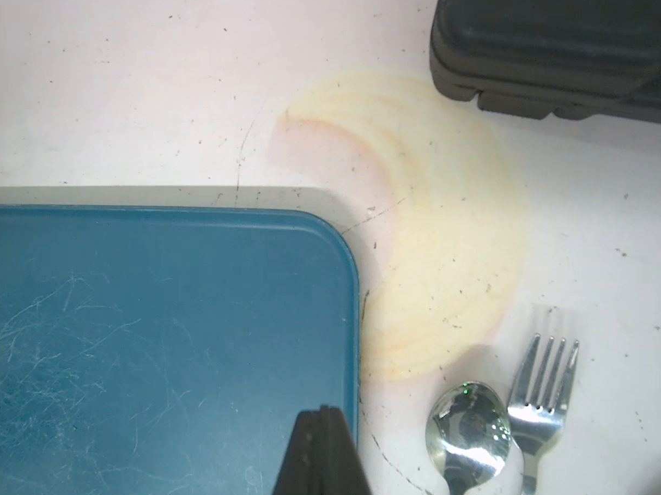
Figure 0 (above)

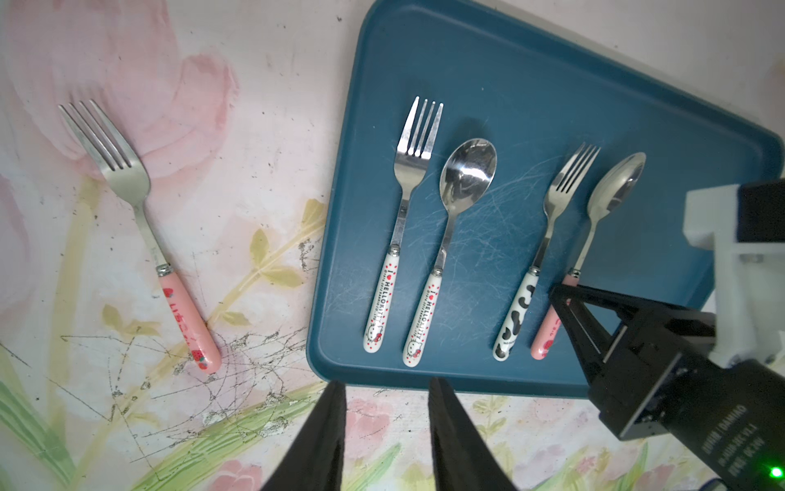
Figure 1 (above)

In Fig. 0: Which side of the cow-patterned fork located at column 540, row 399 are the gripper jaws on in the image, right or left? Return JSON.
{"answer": "left"}
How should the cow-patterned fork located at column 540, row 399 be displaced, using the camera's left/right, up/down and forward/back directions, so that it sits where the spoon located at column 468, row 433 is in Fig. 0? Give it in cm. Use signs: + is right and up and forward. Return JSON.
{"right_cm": -3.6, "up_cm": -1.0, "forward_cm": -0.8}
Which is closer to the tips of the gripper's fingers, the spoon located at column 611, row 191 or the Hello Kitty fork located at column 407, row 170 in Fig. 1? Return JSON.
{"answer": "Hello Kitty fork"}
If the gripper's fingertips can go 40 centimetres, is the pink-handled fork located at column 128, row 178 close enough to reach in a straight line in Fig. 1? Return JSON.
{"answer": true}
